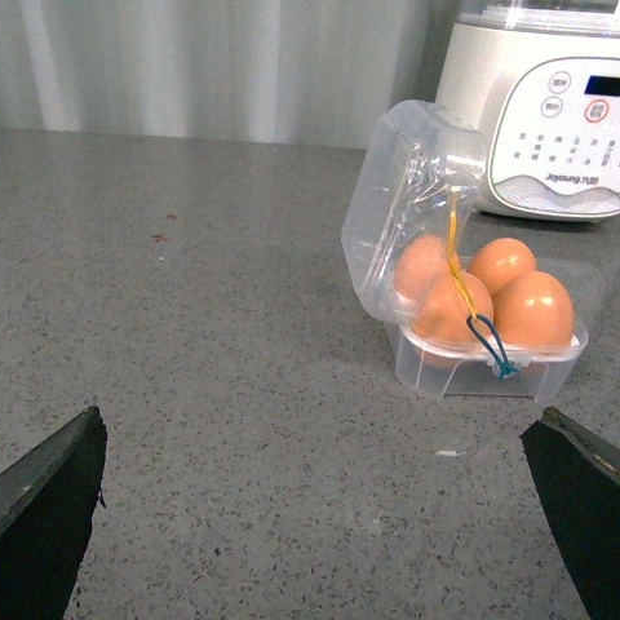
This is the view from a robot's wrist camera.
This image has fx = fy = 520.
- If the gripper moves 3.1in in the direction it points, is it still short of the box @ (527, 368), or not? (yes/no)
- yes
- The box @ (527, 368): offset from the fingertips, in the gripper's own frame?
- The gripper should go 12.4cm to the right, 8.5cm down and 13.8cm forward.
